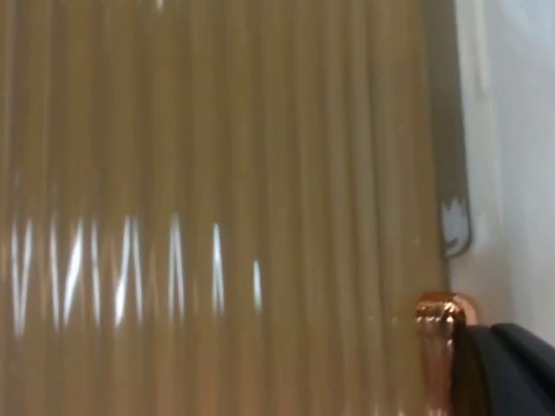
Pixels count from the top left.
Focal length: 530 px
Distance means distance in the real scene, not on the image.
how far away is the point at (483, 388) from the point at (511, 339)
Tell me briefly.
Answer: ~2.0 cm
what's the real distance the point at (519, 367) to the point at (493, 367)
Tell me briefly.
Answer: 0.5 cm
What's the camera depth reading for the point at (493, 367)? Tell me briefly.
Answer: 9.6 cm or so.
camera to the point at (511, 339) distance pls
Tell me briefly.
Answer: About 10.8 cm.
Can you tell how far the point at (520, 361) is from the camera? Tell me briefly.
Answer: That's 9.9 cm.
